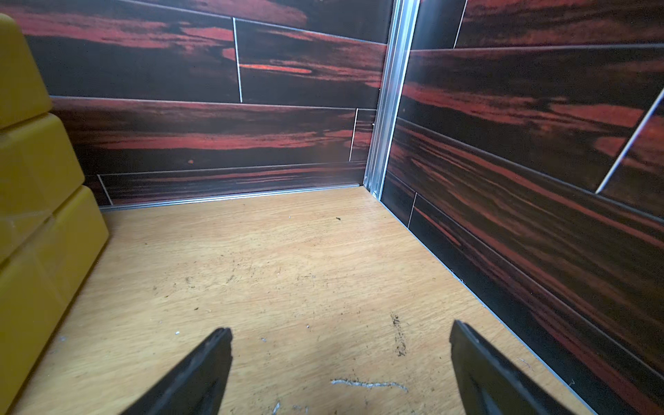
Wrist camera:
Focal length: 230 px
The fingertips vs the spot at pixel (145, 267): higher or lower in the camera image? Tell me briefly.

In the camera image, the fingertips appear lower than the spot at pixel (145, 267).

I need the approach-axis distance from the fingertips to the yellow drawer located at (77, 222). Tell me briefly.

About 154 millimeters, forward only.

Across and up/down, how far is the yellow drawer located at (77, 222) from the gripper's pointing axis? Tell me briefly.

Go 285 millimeters to the left and 40 millimeters down.

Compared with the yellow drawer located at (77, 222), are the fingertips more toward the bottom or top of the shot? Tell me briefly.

The fingertips are nearer the bottom of the shot than the yellow drawer located at (77, 222).

